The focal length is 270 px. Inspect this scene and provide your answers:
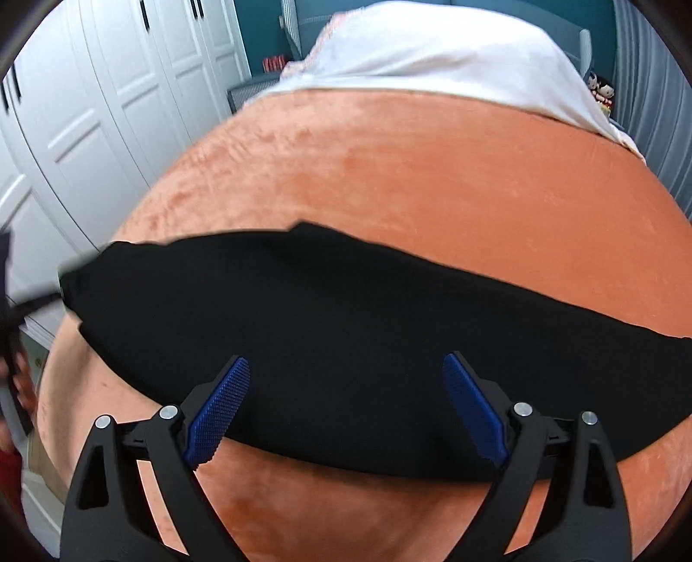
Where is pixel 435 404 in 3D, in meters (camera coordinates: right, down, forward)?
(0.067, 0.090, 0.172)

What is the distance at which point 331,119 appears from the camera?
1.818 feet

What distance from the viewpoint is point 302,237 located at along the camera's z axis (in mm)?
275

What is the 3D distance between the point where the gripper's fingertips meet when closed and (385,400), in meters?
0.08

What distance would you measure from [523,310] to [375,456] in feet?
0.61

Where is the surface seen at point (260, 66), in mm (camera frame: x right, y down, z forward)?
(-624, -1609, 1433)

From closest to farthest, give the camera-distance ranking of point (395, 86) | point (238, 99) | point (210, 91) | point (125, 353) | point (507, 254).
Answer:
point (125, 353)
point (507, 254)
point (395, 86)
point (210, 91)
point (238, 99)

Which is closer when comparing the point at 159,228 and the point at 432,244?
the point at 432,244

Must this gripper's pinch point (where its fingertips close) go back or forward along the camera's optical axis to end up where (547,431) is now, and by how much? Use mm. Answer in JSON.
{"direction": "back", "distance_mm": 75}

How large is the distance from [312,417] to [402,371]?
75mm

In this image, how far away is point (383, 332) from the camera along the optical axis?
0.21 m

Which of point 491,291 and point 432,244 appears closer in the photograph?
point 491,291

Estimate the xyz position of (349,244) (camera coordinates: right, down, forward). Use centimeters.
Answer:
(0.6, -3.8, 26.7)

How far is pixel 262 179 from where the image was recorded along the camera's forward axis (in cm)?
41.1

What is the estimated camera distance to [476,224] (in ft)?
0.97

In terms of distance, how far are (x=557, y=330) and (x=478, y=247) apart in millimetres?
131

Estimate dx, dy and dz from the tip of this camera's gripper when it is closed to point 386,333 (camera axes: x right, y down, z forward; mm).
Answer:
(34, 5, 82)

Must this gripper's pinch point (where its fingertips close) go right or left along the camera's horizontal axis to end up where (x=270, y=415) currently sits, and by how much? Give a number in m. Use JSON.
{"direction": "left", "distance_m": 0.055}

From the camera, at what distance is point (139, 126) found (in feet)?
2.62

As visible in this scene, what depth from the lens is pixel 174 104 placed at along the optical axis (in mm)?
959

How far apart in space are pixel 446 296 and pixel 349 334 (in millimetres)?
95

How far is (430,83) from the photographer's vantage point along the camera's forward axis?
67.7cm

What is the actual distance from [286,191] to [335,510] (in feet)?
1.29

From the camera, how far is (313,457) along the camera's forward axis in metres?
0.16

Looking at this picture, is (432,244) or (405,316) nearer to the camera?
(405,316)

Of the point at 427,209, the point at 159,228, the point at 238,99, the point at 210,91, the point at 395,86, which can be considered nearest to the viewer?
the point at 427,209

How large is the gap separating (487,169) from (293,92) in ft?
2.61
